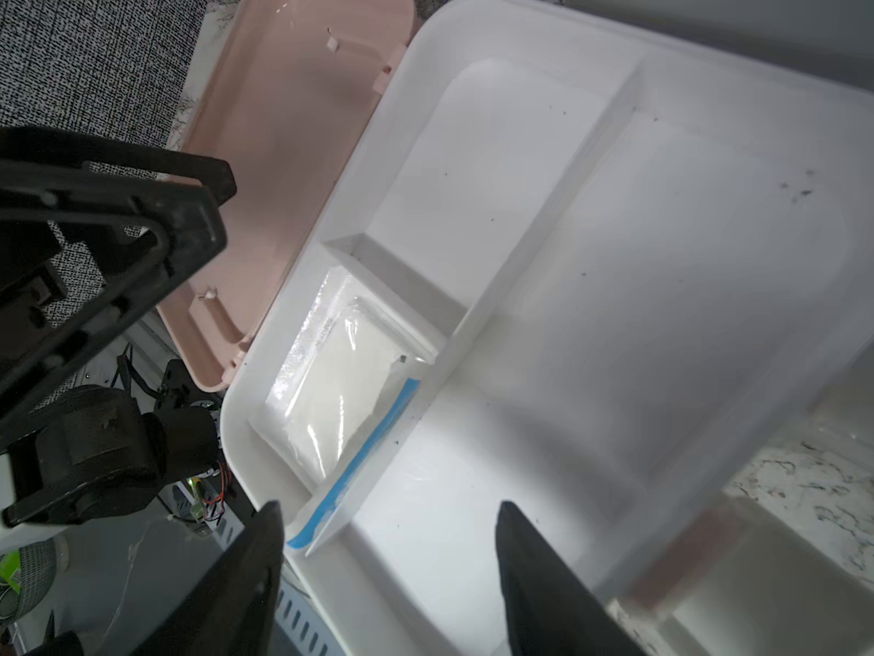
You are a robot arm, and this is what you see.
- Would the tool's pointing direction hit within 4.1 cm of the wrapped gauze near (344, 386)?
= yes
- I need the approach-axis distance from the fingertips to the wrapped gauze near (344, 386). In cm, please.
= 8.2
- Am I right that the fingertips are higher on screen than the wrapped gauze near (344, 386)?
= no
